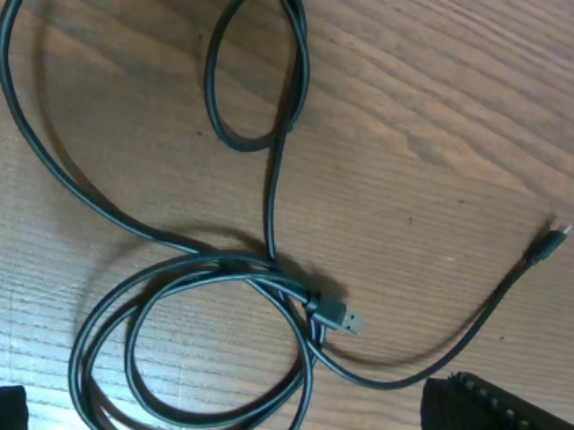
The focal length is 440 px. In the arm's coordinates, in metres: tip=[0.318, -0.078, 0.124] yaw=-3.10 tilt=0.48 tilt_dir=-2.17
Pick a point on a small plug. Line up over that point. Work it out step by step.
Small plug: at (547, 243)
Where the gripper would land: (144, 292)
Gap right in the picture ≈ 0.261 m
Gap up in the picture ≈ 0.021 m
Picture right, in the arm's axes = (cos(yaw), sin(yaw)) = (cos(-3.10), sin(-3.10)) = (-0.999, -0.042)
Picture up, in the arm's axes = (-sin(yaw), cos(yaw)) = (0.042, -0.999)
Move = gap right * picture right + gap up * picture up = 0.261 * (-0.999, -0.042) + 0.021 * (0.042, -0.999) = (-0.260, -0.032) m
New position = tip + move = (0.318, -0.078) + (-0.260, -0.032) = (0.058, -0.110) m
Length of the move = sqrt((-0.260)^2 + (-0.032)^2) = 0.262 m
Already lined up (within 0.02 m)? 0.262 >= 0.02, so no
